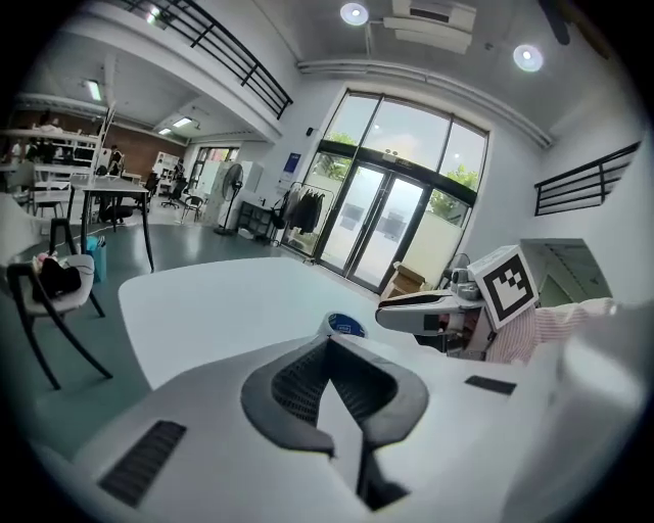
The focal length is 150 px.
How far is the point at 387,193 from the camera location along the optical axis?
109.63 inches

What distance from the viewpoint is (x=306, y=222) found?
277.8cm

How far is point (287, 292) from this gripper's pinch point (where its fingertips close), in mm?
329

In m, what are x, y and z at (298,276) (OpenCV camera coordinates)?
(-0.105, 0.056, 0.547)

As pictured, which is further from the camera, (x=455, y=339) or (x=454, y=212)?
(x=454, y=212)

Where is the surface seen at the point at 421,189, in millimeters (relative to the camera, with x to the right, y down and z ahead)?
(1803, -1382, 2568)

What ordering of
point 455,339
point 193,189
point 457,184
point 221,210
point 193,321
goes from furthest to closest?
point 193,189 → point 221,210 → point 457,184 → point 193,321 → point 455,339

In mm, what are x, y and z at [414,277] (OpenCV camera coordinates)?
(1408, 269, 2328)

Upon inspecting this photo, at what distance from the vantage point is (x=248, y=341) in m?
0.219

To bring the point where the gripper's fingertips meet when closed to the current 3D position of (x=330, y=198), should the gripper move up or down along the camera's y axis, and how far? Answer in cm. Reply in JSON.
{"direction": "up", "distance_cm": 133.3}

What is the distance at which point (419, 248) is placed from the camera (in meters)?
2.707

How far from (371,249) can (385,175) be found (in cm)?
153.4

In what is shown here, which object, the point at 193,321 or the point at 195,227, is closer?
the point at 193,321

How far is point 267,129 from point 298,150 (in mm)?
879

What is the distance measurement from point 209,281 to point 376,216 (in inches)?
119.20

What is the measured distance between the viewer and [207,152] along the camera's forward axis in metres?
4.172

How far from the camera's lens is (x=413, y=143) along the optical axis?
2.467 m

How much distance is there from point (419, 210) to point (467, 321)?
10.200 ft

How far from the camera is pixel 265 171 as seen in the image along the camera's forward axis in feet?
10.588

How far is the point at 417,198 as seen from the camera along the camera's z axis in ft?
8.577

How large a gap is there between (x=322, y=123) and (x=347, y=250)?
2875 mm

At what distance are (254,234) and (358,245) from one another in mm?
2223

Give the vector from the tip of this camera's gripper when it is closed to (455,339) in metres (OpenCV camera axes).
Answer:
(0.153, 0.047, 0.040)

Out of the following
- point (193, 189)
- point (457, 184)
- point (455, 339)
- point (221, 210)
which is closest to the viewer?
point (455, 339)

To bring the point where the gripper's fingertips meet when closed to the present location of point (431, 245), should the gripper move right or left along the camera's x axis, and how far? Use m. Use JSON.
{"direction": "right", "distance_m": 1.969}

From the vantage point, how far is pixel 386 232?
9.455ft
